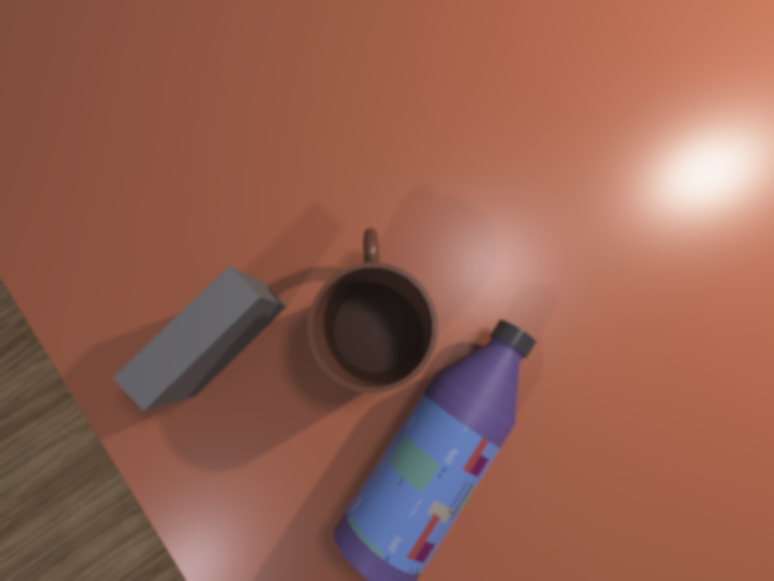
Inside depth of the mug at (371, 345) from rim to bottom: 7.7 centimetres
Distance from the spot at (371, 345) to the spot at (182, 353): 13.6 centimetres
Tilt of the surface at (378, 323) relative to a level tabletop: 0°
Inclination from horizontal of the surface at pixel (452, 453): 0°
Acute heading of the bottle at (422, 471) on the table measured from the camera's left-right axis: 56°
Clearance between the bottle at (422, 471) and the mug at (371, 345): 1.6 centimetres
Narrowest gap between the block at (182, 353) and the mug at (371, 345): 3.3 centimetres
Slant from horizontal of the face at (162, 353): 0°
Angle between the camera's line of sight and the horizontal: 84°
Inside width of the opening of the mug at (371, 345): 7.3 centimetres
